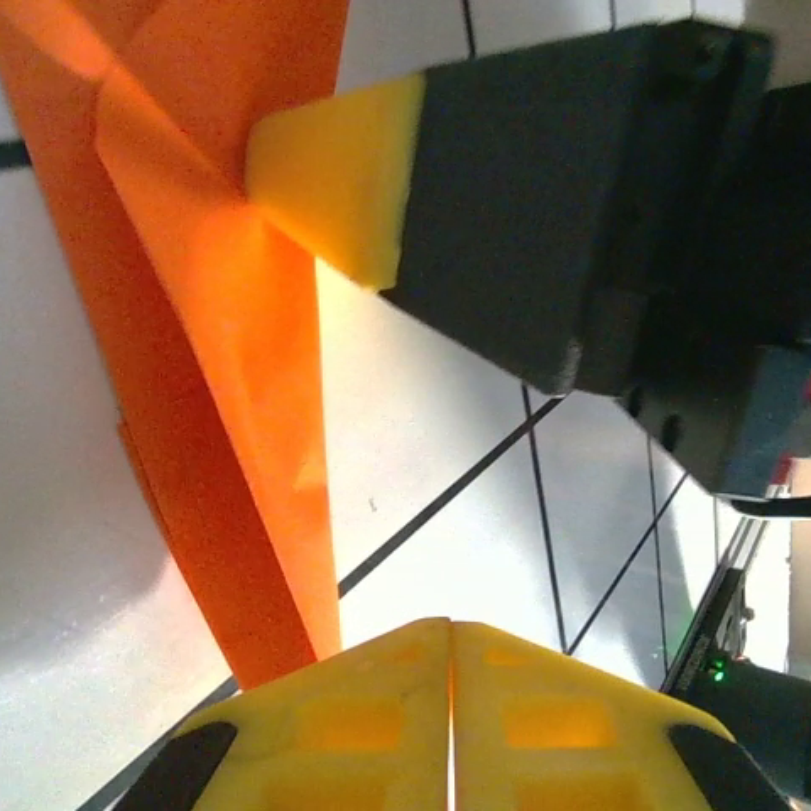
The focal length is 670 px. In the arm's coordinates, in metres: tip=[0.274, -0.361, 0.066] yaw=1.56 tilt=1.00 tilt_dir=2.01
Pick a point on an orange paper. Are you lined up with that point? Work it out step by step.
Orange paper: at (139, 97)
Spot straight below the gripper: (212, 577)
Gap right in the picture ≈ -0.013 m
Gap up in the picture ≈ 0.083 m
Picture right, in the arm's axes = (cos(yaw), sin(yaw)) = (cos(1.56), sin(1.56)) = (0.011, 1.000)
Picture up, in the arm's axes = (-sin(yaw), cos(yaw)) = (-1.000, 0.011)
Move = gap right × picture right + gap up × picture up = -0.013 × (0.011, 1.000) + 0.083 × (-1.000, 0.011) = (-0.083, -0.012) m
Goal = tip + move = (0.274, -0.361) + (-0.083, -0.012) = (0.191, -0.373) m
Distance to move = √((-0.083)² + (-0.012)²) = 0.084 m
Lined up (within 0.02 m)? 0.084 ≥ 0.02, so no
